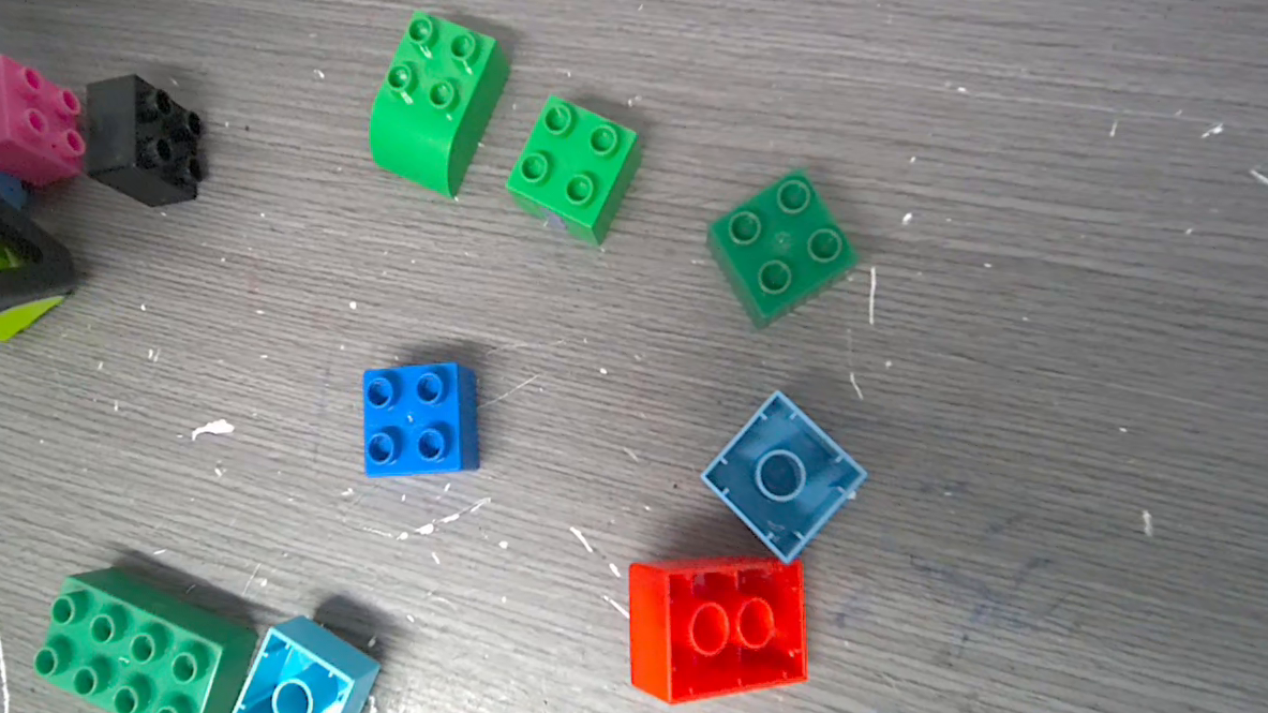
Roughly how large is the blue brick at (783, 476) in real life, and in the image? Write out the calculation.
True size ~ 3.1 cm
Edges: (744, 520), (823, 433)
Size in pixels = sqrt((823 - 744)**2 + (520 - 433)**2) = 118 px
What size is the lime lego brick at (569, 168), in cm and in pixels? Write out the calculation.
True size ~ 3.3 cm
Edges: (526, 148), (623, 193)
Size in pixels = sqrt((623 - 526)**2 + (193 - 148)**2) = 107 px
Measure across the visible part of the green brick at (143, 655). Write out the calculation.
True size ~ 6.8 cm
Edges: (50, 613), (237, 698)
Size in pixels = sqrt((237 - 50)**2 + (698 - 613)**2) = 205 px
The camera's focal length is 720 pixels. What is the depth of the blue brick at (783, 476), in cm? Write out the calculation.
Depth = focal length * true size / size in pixels = 720 * 3.1 / 118 = 18.9 cm
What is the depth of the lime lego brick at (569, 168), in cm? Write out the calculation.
Depth = focal length * true size / size in pixels = 720 * 3.3 / 107 = 22.2 cm
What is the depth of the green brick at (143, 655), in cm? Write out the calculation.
Depth = focal length * true size / size in pixels = 720 * 6.8 / 205 = 23.9 cm
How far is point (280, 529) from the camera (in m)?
0.248
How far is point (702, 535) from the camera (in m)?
0.219
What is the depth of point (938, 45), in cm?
22.3
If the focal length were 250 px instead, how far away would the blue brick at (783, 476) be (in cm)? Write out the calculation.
Depth = focal length * true size / size in pixels = 250 * 3.1 / 118 = 6.6 cm
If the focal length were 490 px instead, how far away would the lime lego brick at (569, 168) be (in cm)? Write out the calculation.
Depth = focal length * true size / size in pixels = 490 * 3.3 / 107 = 15.1 cm
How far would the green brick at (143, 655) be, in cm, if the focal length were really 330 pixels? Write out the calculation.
Depth = focal length * true size / size in pixels = 330 * 6.8 / 205 = 10.9 cm
